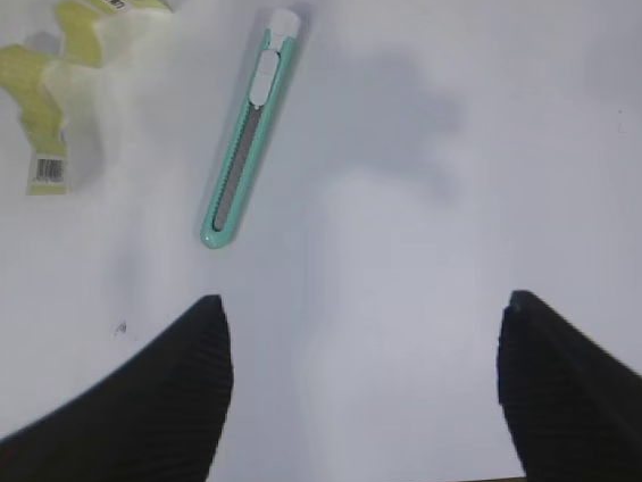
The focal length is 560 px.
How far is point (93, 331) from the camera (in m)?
0.30
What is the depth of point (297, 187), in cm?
29.2
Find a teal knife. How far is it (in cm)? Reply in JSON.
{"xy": [250, 146], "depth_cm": 28.4}
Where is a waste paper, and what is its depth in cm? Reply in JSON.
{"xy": [41, 115], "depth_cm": 27.7}
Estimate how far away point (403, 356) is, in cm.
29.3
